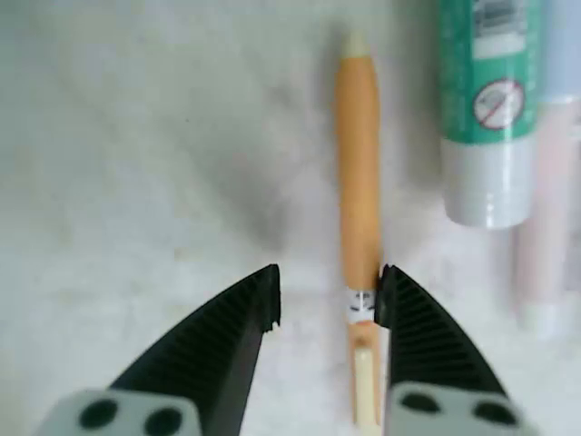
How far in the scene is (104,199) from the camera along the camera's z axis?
0.145 m

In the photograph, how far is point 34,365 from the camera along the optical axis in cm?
18.3

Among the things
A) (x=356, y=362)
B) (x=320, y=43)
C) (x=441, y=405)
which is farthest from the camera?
(x=356, y=362)

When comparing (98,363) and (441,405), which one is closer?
(441,405)

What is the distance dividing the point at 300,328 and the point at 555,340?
0.099 metres

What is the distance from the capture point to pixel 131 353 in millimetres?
178

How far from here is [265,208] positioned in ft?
0.469

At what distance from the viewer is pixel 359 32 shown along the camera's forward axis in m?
0.117

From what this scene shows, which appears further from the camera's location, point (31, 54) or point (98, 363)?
point (98, 363)

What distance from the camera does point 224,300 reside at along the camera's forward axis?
0.372 ft

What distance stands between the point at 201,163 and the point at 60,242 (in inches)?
2.55

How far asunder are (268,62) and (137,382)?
9.0 cm

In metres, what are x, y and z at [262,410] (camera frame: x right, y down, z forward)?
(-0.017, 0.088, 0.189)

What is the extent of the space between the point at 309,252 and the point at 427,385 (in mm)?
72

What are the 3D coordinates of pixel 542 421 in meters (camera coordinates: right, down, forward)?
(0.106, 0.089, 0.178)

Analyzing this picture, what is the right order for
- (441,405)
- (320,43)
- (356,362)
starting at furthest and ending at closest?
(356,362) → (320,43) → (441,405)

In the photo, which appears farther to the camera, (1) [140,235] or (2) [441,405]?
(1) [140,235]

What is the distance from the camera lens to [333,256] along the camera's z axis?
0.150 m

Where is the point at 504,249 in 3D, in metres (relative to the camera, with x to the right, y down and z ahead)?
(0.071, 0.011, 0.144)

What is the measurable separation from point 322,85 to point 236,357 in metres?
0.081

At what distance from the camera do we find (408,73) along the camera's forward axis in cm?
12.1

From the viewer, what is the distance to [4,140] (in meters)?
0.135

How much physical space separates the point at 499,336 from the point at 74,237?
0.542 feet
